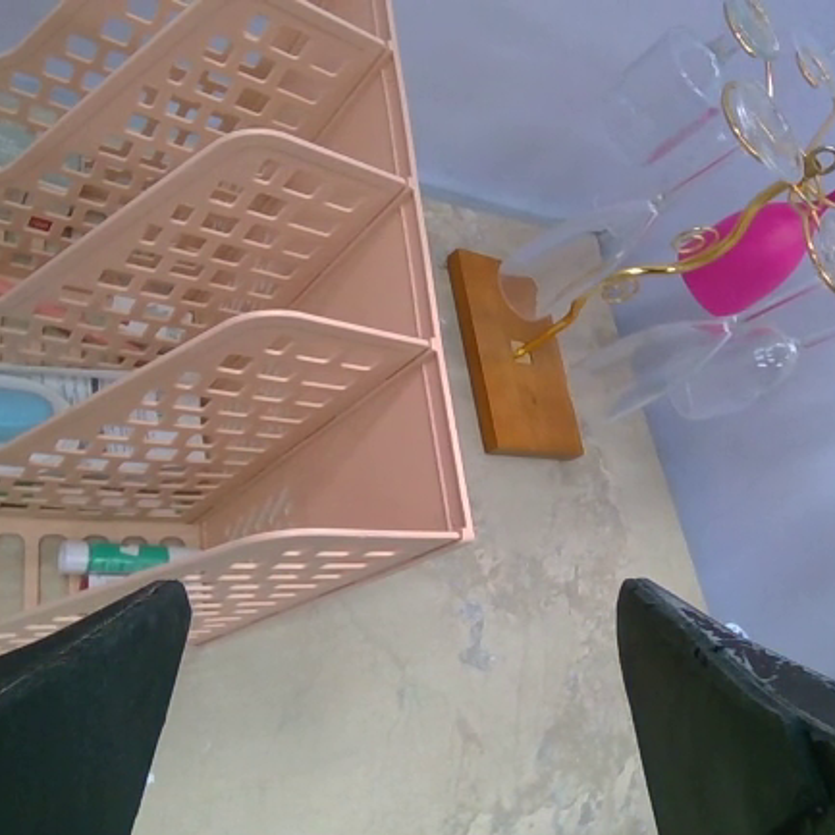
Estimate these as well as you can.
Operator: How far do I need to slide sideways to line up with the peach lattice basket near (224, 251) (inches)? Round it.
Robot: 4 in to the left
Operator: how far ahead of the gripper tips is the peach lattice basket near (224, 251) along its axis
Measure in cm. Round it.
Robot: 24 cm
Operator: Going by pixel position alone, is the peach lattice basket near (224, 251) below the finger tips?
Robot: no
